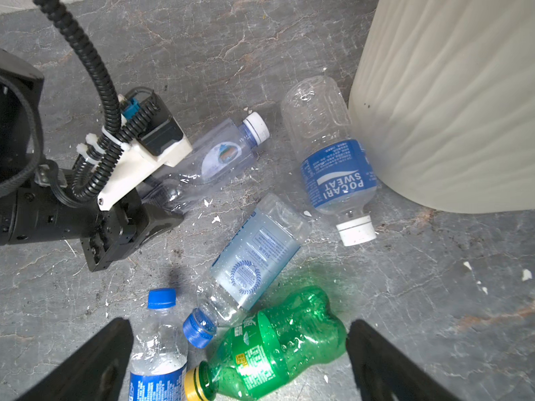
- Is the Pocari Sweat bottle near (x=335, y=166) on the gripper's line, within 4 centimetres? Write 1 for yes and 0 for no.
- 0
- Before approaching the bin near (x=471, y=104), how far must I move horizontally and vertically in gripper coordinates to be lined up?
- right: 12.1 centimetres and up: 7.7 centimetres
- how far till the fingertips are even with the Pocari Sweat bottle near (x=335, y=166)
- about 13.4 centimetres
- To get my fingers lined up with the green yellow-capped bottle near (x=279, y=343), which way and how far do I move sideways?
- right: 3.7 centimetres
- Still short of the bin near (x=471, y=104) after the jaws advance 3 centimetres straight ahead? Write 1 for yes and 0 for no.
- 1
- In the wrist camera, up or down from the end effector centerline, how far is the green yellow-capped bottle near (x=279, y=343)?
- down: 10.6 centimetres
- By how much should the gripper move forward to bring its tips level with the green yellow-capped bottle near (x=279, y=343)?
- about 6.1 centimetres
